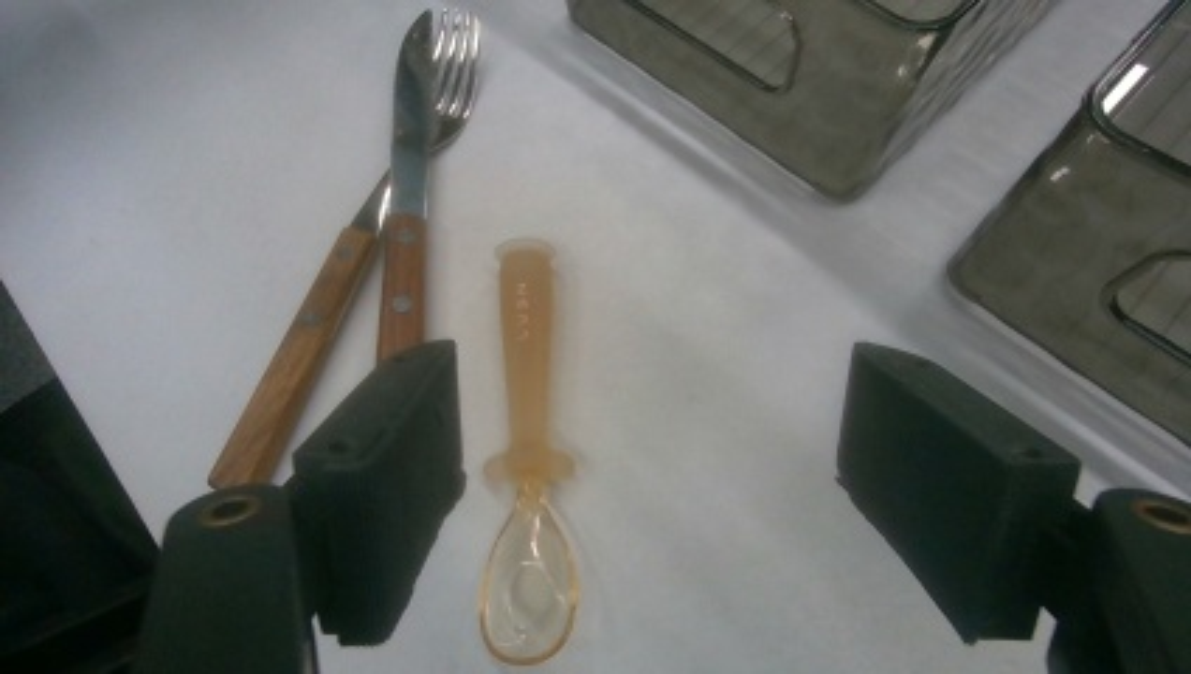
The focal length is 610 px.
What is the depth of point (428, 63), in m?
0.25
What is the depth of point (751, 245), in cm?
21.5
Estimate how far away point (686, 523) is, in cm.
18.2
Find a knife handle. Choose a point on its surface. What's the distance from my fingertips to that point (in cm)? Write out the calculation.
Where the fingertips would meet: at (642, 372), depth ≈ 11.2 cm
Knife handle: at (245, 464), depth ≈ 19.0 cm
Ahead = object depth − fingertip depth = 19.0 − 11.2 = 7.8 cm
Right of the fingertips ≈ -11.8 cm
Down from the fingertips ≈ 3.3 cm
Distance = √(ahead² + right² + down²) = √(7.8² + (-11.8)² + 3.3²) = 14.5 cm
